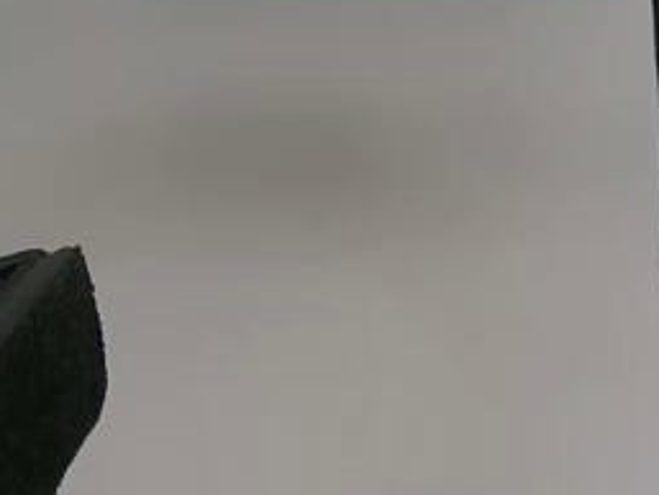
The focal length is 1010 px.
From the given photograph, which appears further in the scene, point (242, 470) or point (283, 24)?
point (283, 24)

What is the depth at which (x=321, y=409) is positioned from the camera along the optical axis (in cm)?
44.2

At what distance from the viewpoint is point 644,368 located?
0.431 meters

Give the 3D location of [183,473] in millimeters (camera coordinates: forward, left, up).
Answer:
(439, 59, -94)

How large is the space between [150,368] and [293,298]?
6.8 cm

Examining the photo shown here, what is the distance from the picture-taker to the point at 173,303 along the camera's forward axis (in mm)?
470

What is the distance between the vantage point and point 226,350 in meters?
0.458

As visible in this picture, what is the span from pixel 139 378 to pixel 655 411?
0.224m

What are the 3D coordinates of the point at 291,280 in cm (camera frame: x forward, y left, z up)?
(46.7, 1.6, -1.5)

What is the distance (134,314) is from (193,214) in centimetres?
5.3

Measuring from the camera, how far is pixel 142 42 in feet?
1.734

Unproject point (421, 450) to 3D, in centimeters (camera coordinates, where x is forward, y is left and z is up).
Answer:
(43.0, -4.0, -8.6)

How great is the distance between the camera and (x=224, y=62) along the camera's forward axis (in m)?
0.518

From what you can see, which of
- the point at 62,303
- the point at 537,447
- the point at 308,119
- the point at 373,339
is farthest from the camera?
the point at 308,119

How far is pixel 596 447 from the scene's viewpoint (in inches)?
16.56

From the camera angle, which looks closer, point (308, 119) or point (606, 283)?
point (606, 283)

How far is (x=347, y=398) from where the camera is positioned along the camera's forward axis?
1.453 feet

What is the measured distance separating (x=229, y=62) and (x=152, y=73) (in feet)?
0.124

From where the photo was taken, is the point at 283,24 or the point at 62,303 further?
the point at 283,24

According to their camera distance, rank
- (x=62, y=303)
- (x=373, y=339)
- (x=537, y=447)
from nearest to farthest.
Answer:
1. (x=62, y=303)
2. (x=537, y=447)
3. (x=373, y=339)

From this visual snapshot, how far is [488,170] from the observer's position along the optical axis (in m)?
0.478

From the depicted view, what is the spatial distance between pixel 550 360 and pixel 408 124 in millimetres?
136

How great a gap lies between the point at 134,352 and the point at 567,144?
8.70 inches
